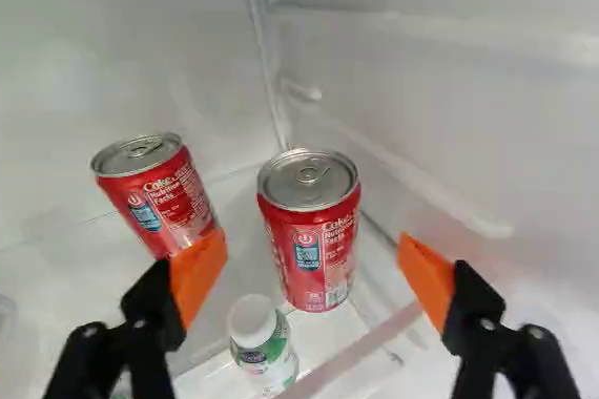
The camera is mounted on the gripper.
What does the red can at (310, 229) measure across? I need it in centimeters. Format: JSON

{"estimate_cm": 4.8}

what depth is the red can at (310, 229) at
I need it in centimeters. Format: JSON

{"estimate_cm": 12.0}

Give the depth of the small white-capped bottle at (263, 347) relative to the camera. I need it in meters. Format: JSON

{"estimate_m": 0.208}

